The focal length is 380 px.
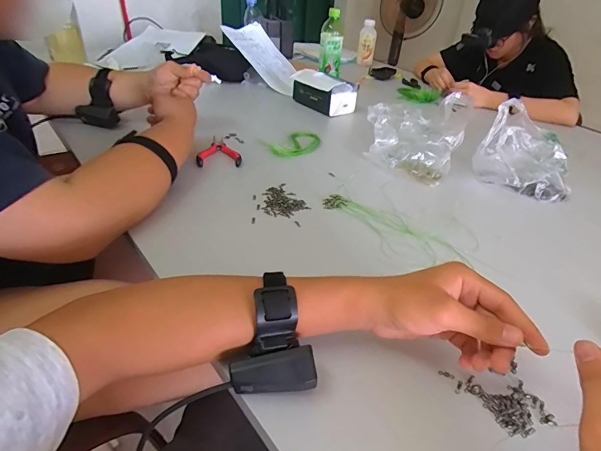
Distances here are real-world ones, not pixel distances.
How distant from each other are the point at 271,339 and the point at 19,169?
0.332 metres

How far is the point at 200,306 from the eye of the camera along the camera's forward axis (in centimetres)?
32.5

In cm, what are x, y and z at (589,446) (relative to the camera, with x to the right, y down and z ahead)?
(17.8, 13.6, 21.5)

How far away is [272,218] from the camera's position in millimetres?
557

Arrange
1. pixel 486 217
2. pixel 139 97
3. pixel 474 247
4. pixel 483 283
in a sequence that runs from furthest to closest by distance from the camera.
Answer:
1. pixel 139 97
2. pixel 486 217
3. pixel 474 247
4. pixel 483 283

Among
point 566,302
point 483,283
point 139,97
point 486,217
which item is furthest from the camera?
point 139,97

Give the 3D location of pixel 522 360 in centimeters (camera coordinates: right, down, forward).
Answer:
(22.5, 13.7, 36.0)

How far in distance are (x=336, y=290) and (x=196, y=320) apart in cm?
11.9

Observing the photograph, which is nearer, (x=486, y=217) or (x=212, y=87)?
(x=486, y=217)

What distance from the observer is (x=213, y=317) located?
1.049 ft

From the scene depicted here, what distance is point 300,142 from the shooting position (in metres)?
0.786

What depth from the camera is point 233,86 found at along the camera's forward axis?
1146 millimetres

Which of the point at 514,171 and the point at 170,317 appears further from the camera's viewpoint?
the point at 514,171

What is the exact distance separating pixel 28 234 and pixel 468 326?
17.63 inches

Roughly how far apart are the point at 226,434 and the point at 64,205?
0.318 metres

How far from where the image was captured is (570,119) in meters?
0.989

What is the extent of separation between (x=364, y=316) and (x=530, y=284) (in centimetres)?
28.3

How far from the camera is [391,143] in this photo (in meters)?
0.681

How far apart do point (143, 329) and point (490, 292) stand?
291 mm

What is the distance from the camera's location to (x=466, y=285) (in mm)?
314

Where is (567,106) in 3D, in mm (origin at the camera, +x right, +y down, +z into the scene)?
(756, -336, 997)

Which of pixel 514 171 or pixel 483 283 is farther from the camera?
pixel 514 171

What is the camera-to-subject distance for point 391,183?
65.6 cm
